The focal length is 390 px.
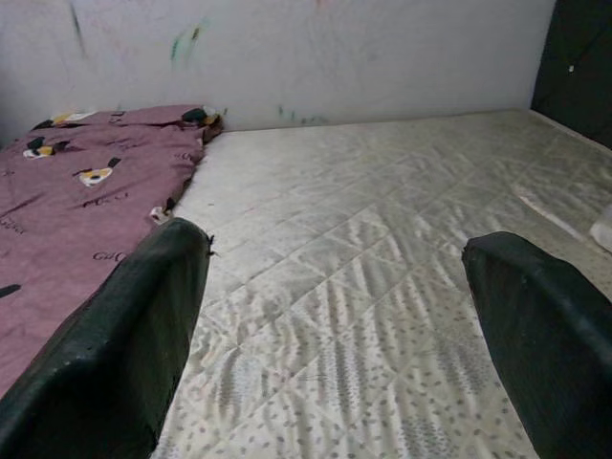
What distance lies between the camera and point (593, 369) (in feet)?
0.20

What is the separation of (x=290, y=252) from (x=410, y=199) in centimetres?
31.5

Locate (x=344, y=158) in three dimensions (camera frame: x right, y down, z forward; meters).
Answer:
(0.109, -0.186, 1.073)

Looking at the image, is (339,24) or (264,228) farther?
(339,24)

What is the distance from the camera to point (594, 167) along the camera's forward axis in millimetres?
931

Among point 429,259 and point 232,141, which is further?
point 232,141

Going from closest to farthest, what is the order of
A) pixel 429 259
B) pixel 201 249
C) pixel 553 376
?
pixel 553 376 → pixel 201 249 → pixel 429 259

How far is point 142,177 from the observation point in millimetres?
965

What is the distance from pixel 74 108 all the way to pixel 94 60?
0.18m

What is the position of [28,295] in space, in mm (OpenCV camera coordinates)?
(-452, 112, 641)

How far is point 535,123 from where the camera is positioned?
1188mm

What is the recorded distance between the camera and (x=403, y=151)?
3.563ft

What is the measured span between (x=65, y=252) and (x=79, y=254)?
35mm

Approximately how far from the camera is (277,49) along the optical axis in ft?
3.96

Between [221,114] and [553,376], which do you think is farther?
[221,114]

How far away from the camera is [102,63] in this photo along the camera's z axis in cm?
121.1

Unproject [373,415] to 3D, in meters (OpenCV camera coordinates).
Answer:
(0.078, 0.216, 0.448)

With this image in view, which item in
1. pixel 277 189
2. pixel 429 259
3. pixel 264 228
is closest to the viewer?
pixel 429 259

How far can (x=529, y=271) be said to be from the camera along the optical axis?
3.05 inches

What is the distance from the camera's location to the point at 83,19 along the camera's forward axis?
3.774 feet

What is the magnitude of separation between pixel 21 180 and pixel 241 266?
27.93 inches

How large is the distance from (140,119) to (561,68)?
1.27 metres
